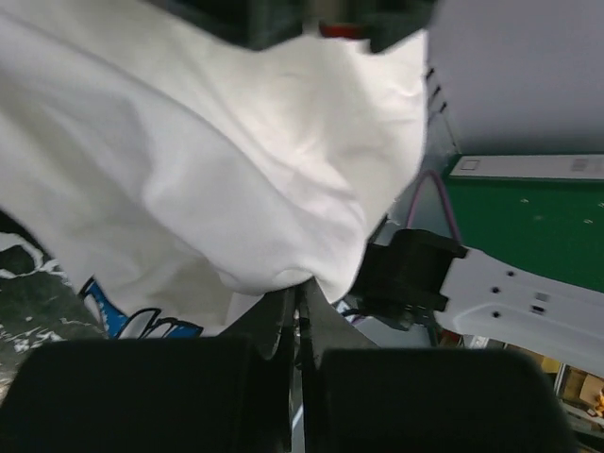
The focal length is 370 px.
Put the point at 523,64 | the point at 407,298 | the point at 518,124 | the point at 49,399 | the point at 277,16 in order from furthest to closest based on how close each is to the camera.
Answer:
the point at 518,124
the point at 523,64
the point at 407,298
the point at 277,16
the point at 49,399

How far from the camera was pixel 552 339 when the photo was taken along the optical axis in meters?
0.254

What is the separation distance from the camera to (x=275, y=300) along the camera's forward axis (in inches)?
4.09

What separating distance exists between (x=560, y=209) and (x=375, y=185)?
1.135 ft

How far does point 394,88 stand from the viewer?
228 mm

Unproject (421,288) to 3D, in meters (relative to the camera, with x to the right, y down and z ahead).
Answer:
(0.099, 0.049, 0.307)

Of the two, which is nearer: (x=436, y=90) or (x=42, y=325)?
(x=42, y=325)

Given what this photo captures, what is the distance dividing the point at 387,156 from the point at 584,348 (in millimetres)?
184

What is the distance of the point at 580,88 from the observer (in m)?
0.430

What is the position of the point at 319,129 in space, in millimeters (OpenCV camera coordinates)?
(9, -58, 211)

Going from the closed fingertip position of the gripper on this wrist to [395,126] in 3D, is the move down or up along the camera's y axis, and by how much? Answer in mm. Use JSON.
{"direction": "up", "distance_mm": 87}

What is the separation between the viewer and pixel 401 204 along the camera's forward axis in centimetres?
50.5

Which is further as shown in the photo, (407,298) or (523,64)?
(523,64)

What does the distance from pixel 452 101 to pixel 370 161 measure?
38.1cm

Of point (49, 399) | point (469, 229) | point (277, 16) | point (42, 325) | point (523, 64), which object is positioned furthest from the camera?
point (469, 229)

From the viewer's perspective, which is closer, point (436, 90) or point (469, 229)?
point (436, 90)

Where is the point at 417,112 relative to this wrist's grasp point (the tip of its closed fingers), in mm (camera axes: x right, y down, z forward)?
(78, -97, 94)

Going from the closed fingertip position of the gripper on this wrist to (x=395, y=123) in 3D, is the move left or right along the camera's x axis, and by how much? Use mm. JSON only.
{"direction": "right", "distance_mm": 62}

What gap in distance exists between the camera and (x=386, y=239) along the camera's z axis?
491 millimetres

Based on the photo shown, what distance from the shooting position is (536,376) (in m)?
0.033

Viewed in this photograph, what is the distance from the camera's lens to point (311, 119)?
8.15 inches

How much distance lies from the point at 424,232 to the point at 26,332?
30.9 centimetres

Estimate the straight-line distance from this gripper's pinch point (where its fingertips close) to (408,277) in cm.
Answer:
18.8

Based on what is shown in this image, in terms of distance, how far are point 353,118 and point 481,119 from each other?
410mm

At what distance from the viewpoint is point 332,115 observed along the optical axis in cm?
21.5

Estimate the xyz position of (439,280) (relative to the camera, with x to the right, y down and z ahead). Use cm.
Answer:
(11.3, 4.2, 30.6)
